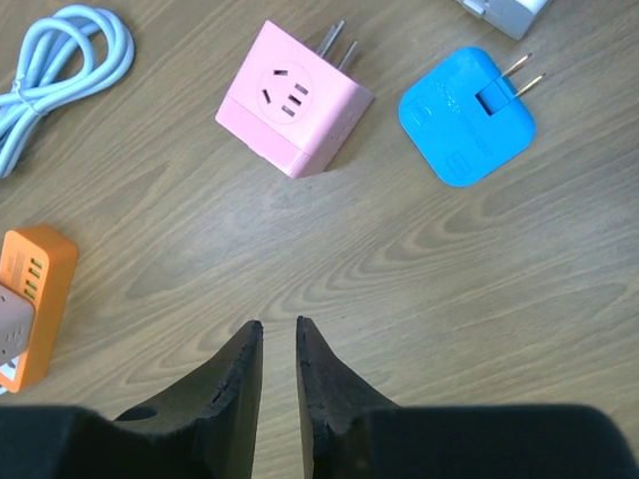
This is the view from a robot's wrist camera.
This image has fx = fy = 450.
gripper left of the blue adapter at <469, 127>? Yes
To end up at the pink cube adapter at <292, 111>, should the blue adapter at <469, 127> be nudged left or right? left
